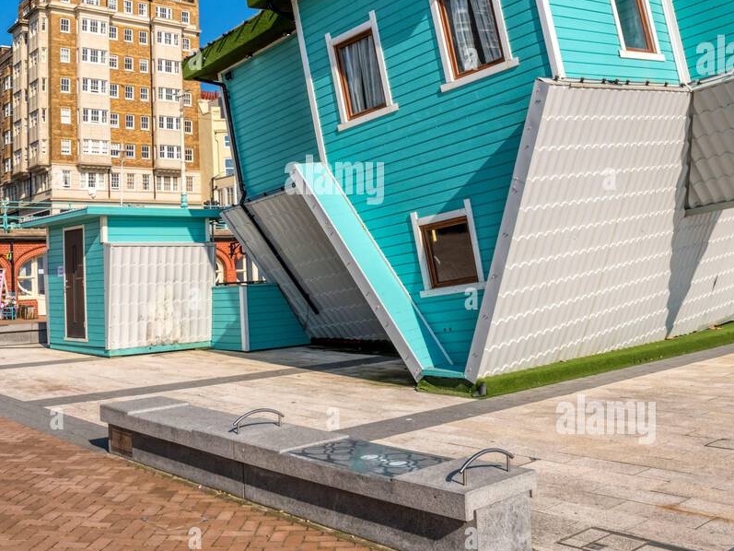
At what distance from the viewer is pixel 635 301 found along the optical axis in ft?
42.5

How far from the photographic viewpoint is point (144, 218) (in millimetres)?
17867

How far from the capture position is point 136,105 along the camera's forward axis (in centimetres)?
6053

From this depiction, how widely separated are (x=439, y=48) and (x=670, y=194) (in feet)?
15.7

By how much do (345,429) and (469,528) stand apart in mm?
4106

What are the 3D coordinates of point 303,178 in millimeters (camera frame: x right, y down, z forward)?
(-1144, -1744, 12584)

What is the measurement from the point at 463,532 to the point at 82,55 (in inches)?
2446

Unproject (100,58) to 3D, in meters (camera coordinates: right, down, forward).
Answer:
(-22.89, -18.62, 58.87)

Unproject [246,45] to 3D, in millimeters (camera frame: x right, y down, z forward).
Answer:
(-2767, -5263, 15822)

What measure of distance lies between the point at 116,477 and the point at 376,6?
856cm

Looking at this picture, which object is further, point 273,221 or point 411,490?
point 273,221

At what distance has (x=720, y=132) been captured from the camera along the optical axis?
11654mm

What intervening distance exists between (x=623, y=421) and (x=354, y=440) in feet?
13.4

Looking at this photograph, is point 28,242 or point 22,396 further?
point 28,242

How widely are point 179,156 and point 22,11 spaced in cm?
1923

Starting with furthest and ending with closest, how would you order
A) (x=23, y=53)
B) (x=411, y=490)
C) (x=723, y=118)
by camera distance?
1. (x=23, y=53)
2. (x=723, y=118)
3. (x=411, y=490)

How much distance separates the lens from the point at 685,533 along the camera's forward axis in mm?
5135

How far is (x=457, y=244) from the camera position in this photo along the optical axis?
11.4m

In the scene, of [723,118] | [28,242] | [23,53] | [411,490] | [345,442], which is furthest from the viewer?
[23,53]

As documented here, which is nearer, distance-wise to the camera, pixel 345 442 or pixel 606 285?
pixel 345 442

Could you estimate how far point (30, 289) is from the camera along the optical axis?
1398 inches

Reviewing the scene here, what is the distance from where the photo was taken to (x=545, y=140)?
951cm

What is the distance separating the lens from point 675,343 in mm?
14074
